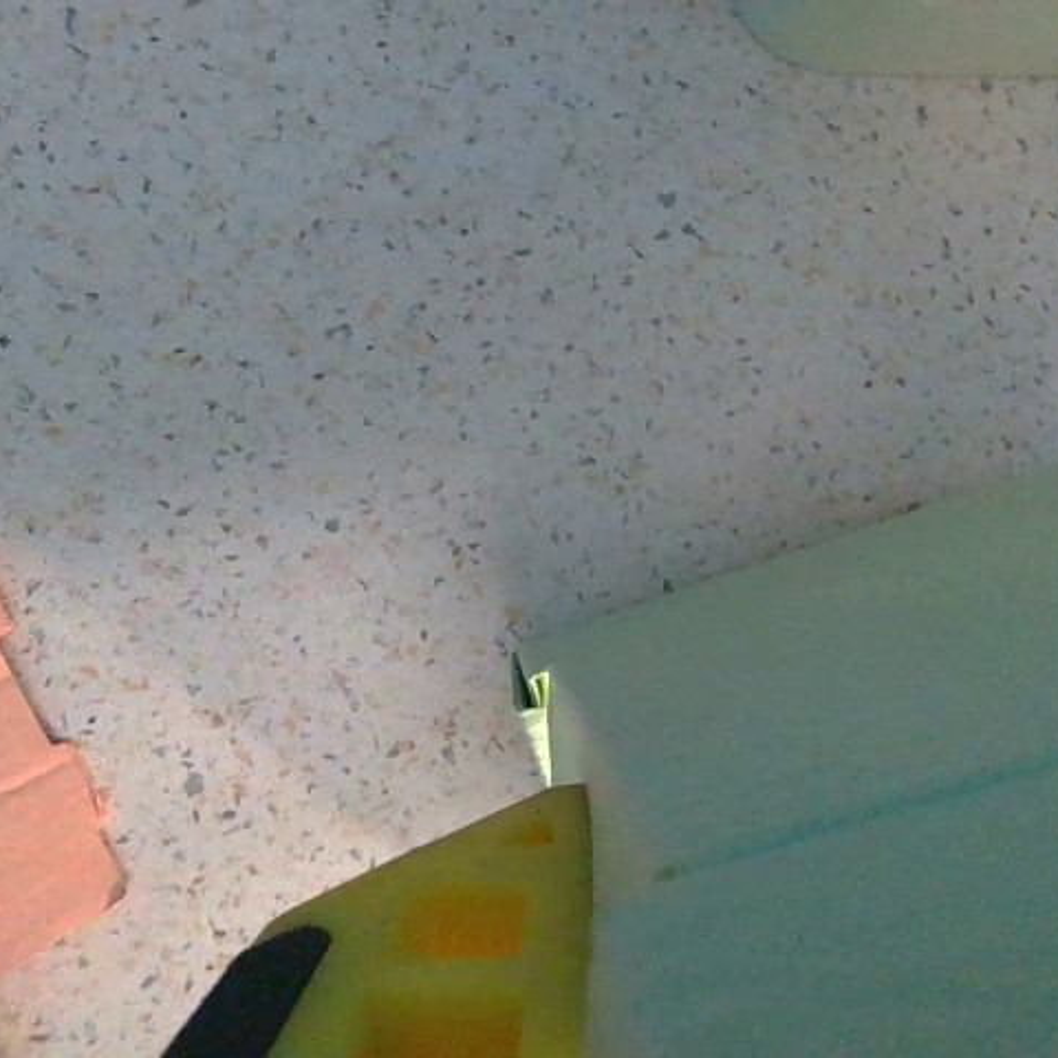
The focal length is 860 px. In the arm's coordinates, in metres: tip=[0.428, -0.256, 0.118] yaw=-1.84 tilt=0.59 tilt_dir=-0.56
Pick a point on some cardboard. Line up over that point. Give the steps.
Cardboard: pixel (3, 860)
Where the gripper would land: (525, 723)
Gap right in the picture ≈ -0.104 m
Gap up in the picture ≈ -0.025 m
Picture right, in the arm's axes = (cos(yaw), sin(yaw)) = (cos(-1.84), sin(-1.84)) = (-0.266, -0.964)
Picture up, in the arm's axes = (-sin(yaw), cos(yaw)) = (0.964, -0.266)
Move = gap right × picture right + gap up × picture up = -0.104 × (-0.266, -0.964) + (-0.025) × (0.964, -0.266) = (0.004, 0.107) m
New position = tip + move = (0.428, -0.256) + (0.004, 0.107) = (0.432, -0.149) m
Length of the move = √(0.004² + 0.107²) = 0.107 m
Lined up to begin with (within 0.02 m)? 0.107 ≥ 0.02, so no
